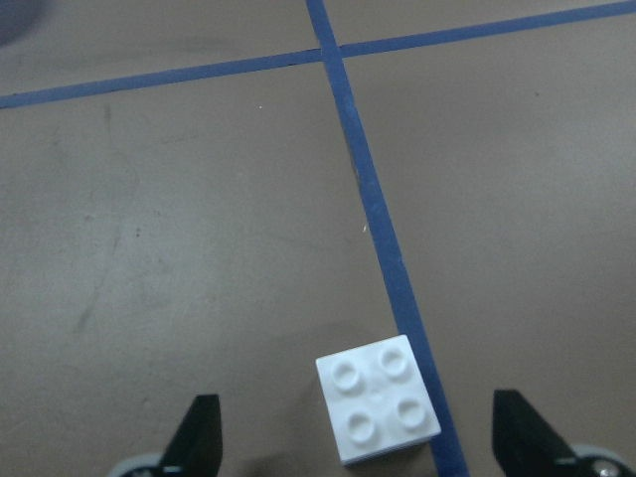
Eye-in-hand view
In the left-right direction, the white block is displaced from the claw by 5 mm to the right.
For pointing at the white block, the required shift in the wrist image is up.
